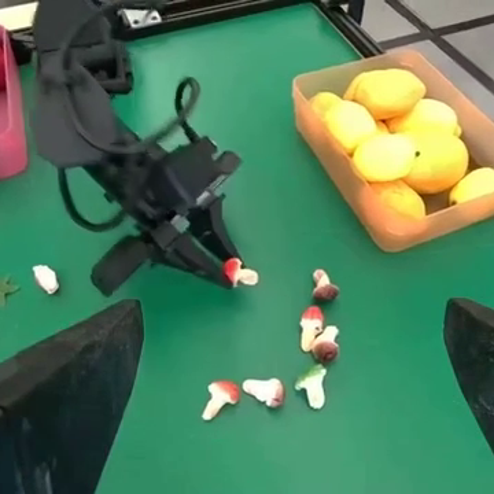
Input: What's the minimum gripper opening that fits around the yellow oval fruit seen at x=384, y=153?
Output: I'd put it at 0.061 metres.
